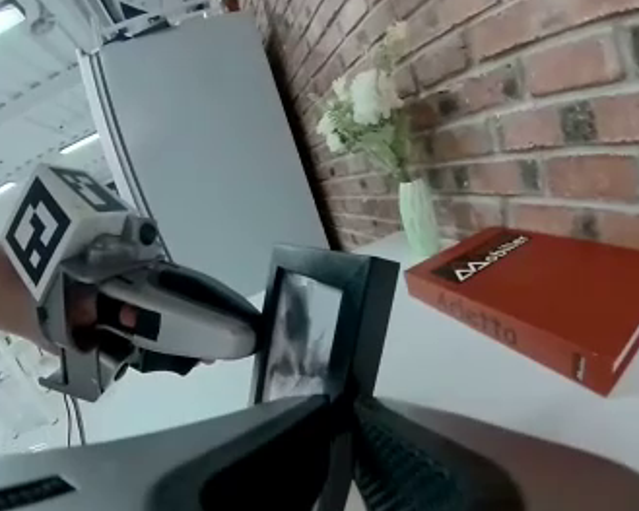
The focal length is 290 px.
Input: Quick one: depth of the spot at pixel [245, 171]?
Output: 87.1 centimeters
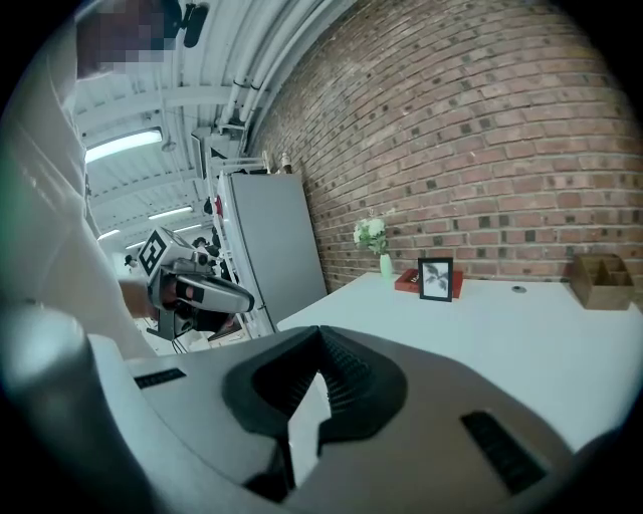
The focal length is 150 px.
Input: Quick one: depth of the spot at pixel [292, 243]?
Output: 100.8 centimeters
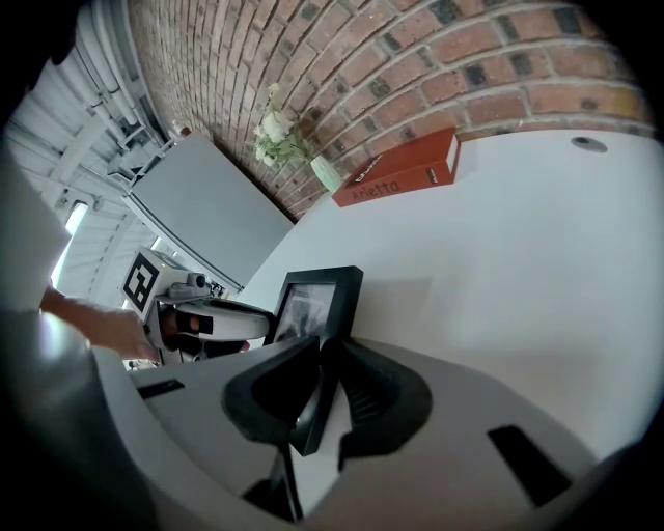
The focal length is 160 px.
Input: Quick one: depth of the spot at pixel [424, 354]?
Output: 9.0 centimeters
